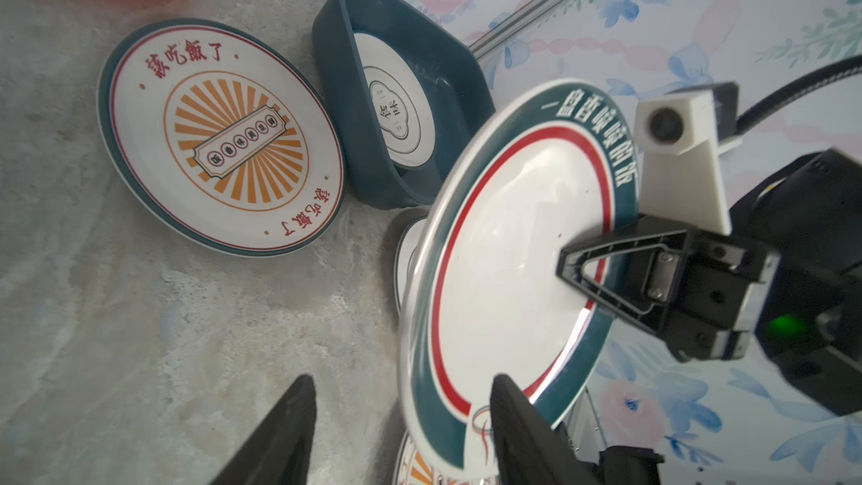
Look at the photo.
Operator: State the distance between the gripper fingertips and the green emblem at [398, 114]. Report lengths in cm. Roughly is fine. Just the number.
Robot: 36
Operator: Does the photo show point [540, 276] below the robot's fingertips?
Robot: no
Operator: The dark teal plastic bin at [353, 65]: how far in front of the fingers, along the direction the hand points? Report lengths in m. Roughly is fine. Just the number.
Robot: 0.26
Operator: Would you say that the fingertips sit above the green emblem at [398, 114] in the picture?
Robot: no
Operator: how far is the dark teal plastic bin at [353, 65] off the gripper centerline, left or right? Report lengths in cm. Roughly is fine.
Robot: 5 left
